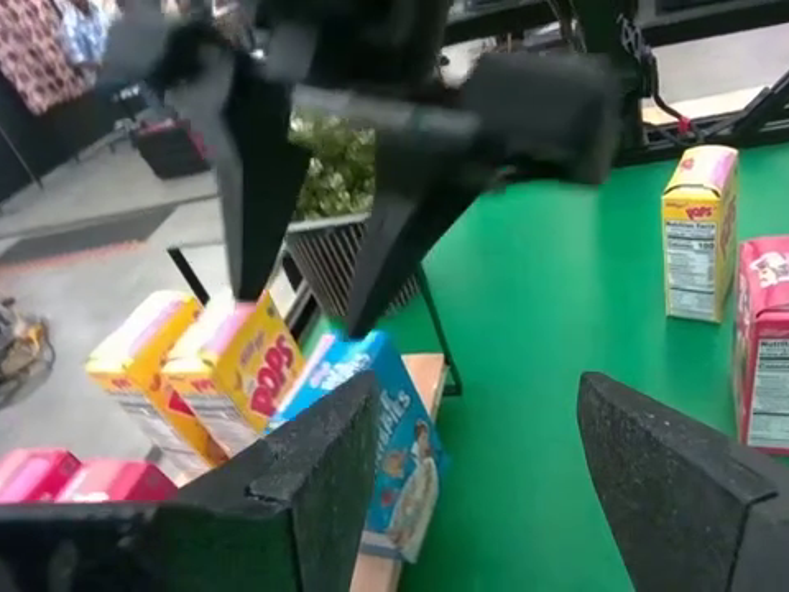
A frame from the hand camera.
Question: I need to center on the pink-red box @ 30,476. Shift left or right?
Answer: Left.

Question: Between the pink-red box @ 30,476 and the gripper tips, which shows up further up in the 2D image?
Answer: The gripper tips.

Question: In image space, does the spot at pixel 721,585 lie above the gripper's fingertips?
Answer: No.

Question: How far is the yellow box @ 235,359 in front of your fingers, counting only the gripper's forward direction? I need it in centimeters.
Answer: 19.5cm.

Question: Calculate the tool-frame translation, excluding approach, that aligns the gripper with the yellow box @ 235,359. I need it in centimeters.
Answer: Left 13.0cm / down 8.9cm.

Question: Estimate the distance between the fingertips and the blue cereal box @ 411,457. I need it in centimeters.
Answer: 20.8cm.

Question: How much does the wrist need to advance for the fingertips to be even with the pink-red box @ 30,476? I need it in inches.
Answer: 4.9in.

